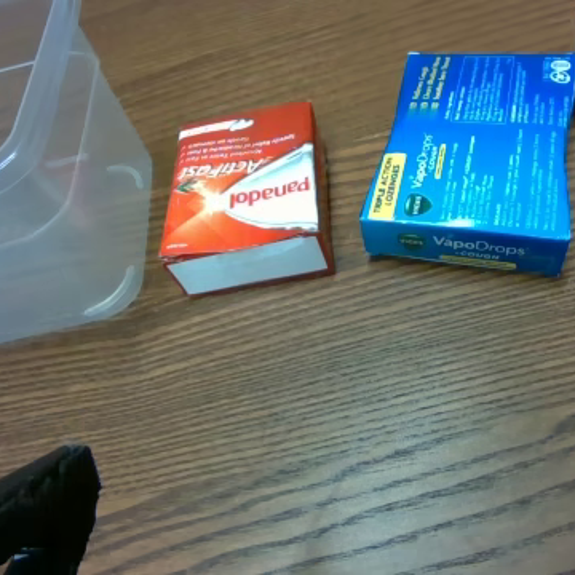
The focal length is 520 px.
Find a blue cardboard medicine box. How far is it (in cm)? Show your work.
Position in the image: (465, 202)
Edges: (383, 156), (562, 164)
Span in pixels = √((562 − 383)² + (164 − 156)²) = 179 px
Real span ≈ 7.2 cm
Depth = focal length × real span ÷ span in pixels = 520 × 7.2 ÷ 179 = 20.9 cm
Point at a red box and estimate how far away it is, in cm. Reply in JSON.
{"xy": [246, 237], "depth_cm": 21.5}
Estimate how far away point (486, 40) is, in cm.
30.3
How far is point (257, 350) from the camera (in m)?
0.219
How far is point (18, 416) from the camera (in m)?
0.223
